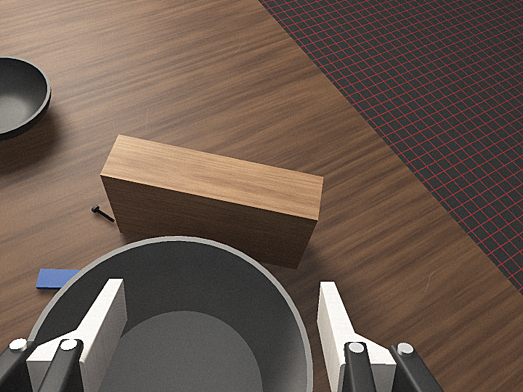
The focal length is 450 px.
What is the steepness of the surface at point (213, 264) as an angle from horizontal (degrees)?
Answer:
~86 deg
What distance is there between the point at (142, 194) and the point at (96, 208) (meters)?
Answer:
~0.09 m
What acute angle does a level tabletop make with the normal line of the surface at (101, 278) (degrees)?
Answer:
~3 deg
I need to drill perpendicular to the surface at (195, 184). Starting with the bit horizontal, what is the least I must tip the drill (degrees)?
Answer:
~90 deg
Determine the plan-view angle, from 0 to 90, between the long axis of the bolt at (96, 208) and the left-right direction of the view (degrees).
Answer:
~33 deg
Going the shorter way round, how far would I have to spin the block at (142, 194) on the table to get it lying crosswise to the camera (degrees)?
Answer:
~10 deg
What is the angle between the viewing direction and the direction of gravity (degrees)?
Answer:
~32 deg
